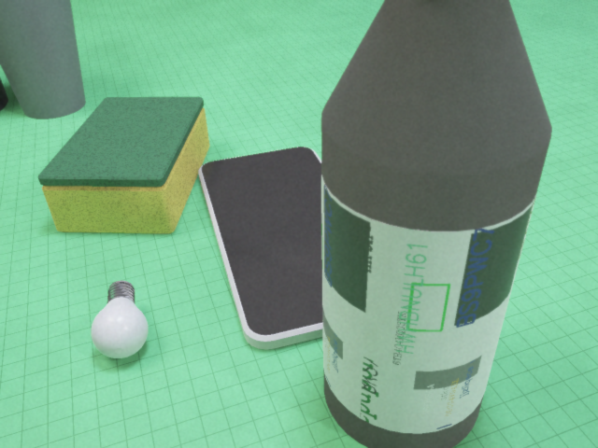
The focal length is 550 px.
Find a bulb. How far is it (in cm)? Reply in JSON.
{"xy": [120, 323], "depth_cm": 22.4}
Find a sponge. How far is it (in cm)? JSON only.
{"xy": [128, 166], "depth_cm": 29.3}
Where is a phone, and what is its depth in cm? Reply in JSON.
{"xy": [270, 241], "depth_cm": 28.5}
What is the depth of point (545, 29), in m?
0.571
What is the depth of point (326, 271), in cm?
17.3
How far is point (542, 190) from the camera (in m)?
0.329
